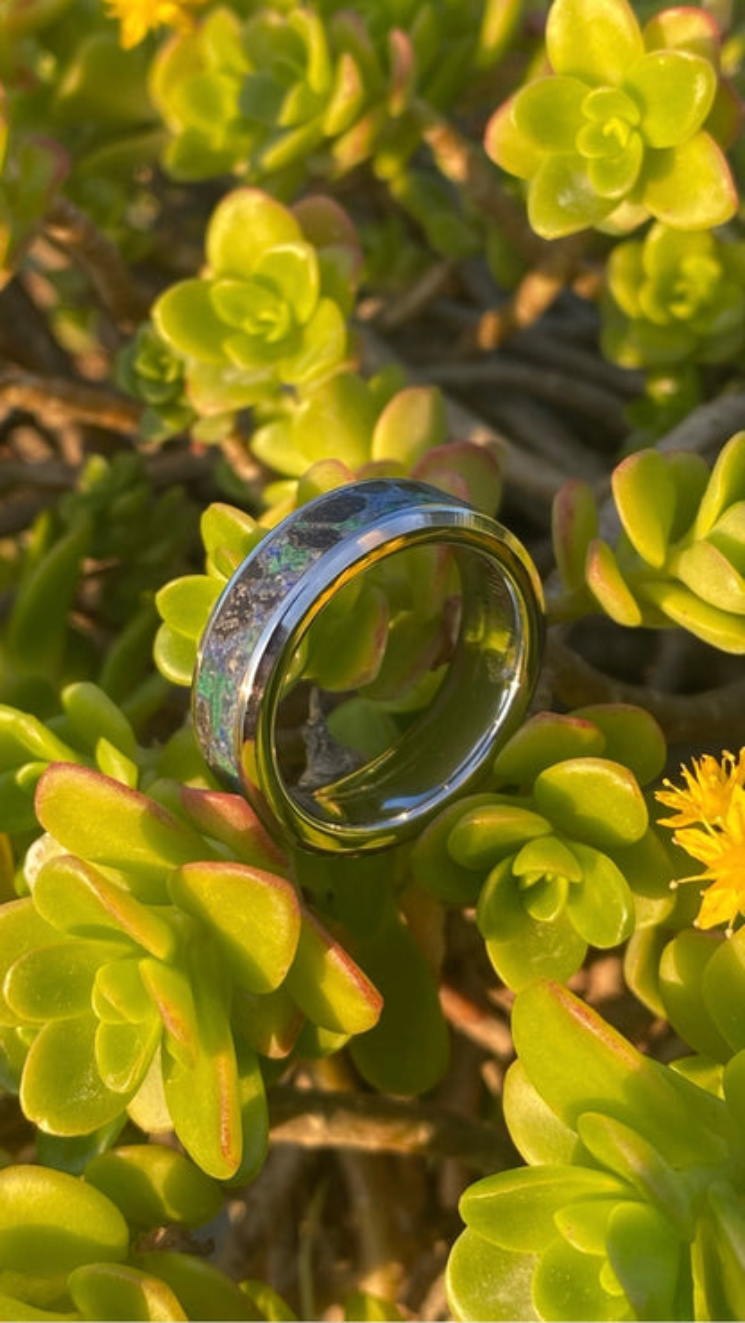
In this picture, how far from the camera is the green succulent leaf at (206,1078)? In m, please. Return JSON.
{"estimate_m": 0.13}
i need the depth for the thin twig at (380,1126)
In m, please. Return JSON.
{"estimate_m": 0.15}
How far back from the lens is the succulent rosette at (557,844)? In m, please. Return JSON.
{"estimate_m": 0.13}
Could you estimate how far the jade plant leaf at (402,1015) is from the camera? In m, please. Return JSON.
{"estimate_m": 0.15}
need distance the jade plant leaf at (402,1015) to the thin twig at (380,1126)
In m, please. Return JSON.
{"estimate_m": 0.01}
